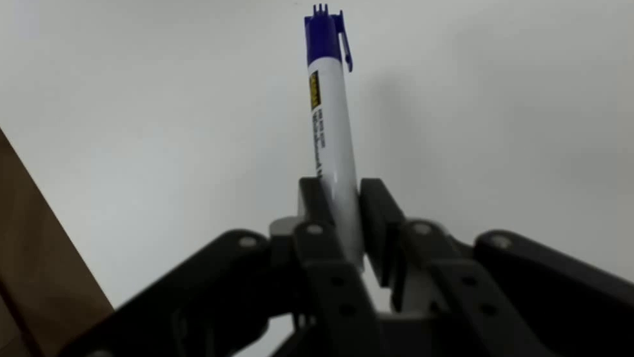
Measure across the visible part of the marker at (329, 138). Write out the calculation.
Actual size ≈ 1.5 cm
Edges: (313, 140), (351, 137)
Size in pixels = √((351 − 313)² + (140 − 137)²) = 38 px
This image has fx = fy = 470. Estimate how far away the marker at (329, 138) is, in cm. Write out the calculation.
Distance from the camera = focal length × actual size ÷ size in pixels = 470 × 1.5 ÷ 38 = 18.6 cm
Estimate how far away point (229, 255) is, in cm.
11.4
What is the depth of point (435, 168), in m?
0.312
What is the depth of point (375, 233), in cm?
14.6
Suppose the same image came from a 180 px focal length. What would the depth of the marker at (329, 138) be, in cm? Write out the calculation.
Distance from the camera = focal length × actual size ÷ size in pixels = 180 × 1.5 ÷ 38 = 7.1 cm
